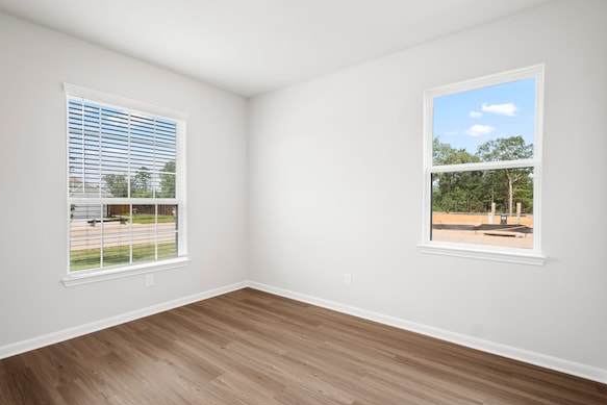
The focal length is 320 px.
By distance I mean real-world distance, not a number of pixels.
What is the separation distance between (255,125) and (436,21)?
8.61ft

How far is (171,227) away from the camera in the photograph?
3794mm

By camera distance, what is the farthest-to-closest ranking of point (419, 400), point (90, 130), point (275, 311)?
point (275, 311) → point (90, 130) → point (419, 400)

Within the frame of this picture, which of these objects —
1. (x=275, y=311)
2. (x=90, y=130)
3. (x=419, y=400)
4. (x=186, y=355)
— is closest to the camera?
(x=419, y=400)

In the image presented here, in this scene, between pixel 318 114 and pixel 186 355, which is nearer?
pixel 186 355

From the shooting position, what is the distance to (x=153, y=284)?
354cm

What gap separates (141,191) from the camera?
3.49 m

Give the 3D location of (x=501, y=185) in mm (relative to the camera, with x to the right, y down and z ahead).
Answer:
(1681, -141, 2722)

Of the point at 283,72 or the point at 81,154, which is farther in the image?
the point at 283,72

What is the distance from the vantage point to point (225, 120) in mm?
4312

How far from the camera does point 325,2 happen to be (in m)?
2.42

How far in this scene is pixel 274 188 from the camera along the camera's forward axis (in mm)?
4333

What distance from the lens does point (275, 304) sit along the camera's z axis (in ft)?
12.7

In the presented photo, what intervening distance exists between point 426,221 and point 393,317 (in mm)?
1033

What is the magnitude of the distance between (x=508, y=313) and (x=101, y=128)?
4.06 metres

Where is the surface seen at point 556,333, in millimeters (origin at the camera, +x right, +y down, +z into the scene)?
(1895, 983, 2397)

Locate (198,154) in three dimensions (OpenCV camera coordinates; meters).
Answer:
(-1.32, -0.60, 3.97)

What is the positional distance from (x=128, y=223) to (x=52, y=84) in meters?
1.44

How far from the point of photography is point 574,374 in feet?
7.60

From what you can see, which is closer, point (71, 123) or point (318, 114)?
point (71, 123)

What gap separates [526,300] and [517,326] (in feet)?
0.73

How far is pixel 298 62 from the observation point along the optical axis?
3.44 metres

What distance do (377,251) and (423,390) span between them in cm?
142
